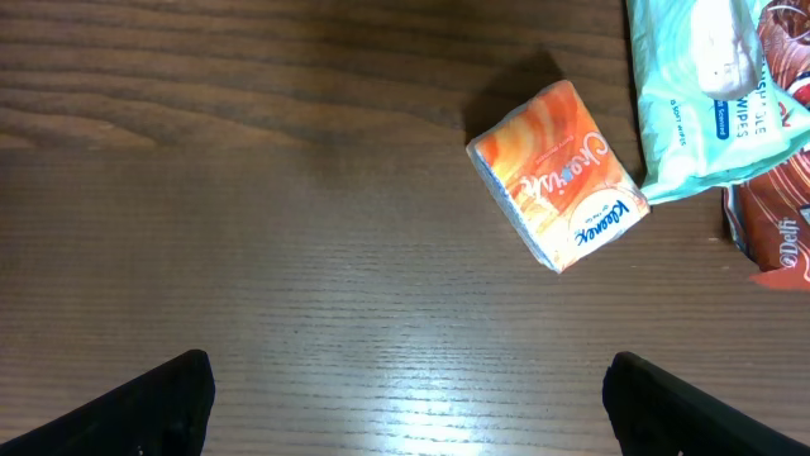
Prompt: Could you say whether the orange Kleenex pack near 570,198 or the teal wipes pack near 715,141 is closer to the end effector tips? Use a full sentence.
Response: In the comparison of the orange Kleenex pack near 570,198 and the teal wipes pack near 715,141, the gripper's nearest is the orange Kleenex pack.

